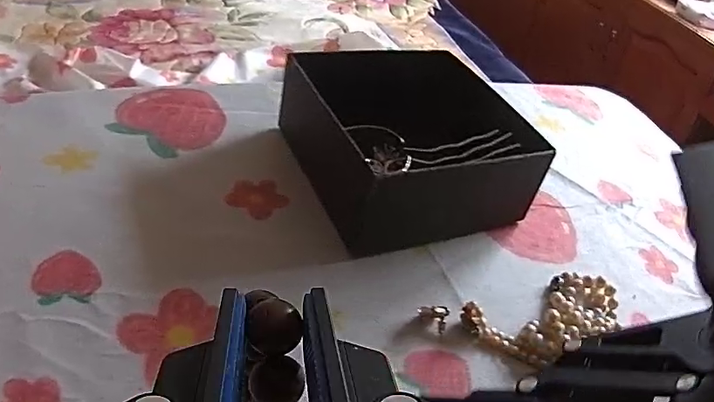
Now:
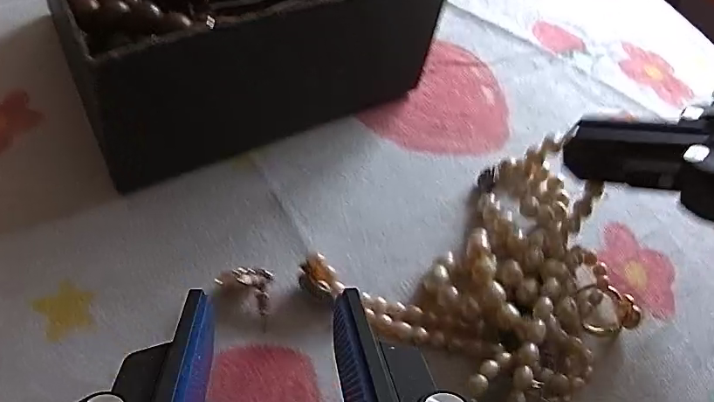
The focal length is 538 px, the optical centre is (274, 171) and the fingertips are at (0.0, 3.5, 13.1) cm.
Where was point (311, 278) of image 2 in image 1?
[468, 315]
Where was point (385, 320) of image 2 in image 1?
[504, 343]
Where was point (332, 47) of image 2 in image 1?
[487, 189]
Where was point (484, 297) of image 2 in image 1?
[558, 343]
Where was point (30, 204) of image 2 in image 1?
[291, 254]
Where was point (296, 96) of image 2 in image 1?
[461, 215]
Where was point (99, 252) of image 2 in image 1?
[342, 289]
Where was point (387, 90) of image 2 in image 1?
[506, 219]
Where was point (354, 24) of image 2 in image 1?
[497, 179]
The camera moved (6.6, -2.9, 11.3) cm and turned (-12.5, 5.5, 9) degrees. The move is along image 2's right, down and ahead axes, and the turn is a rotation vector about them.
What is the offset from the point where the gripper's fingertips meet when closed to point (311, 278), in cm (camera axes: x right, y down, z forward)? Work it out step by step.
In image 1: (468, 315)
Lens distortion: too large to triangulate
Estimated depth: about 15.5 cm
Right of the camera = (x - centre x) * depth / focal length = (311 - 274) * 15.5 / 538 = 1.1 cm
Down from the camera = (y - centre y) * depth / focal length = (278 - 171) * 15.5 / 538 = 3.1 cm
Offset = (right, down, depth) - fingertips = (1.1, 3.1, 15.5) - (0.0, 3.5, 13.1) = (1.1, -0.4, 2.4) cm
Between the fingers? no
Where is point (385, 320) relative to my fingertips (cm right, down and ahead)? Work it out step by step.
In image 1: (504, 343)
Lens distortion: too large to triangulate
Estimated depth: about 14.9 cm
Right of the camera: about 3.2 cm
Down from the camera: about 4.3 cm
Offset = (right, down, depth) - fingertips = (3.2, 4.3, 14.9) - (0.0, 3.5, 13.1) = (3.2, 0.8, 1.8) cm
Between the fingers? no
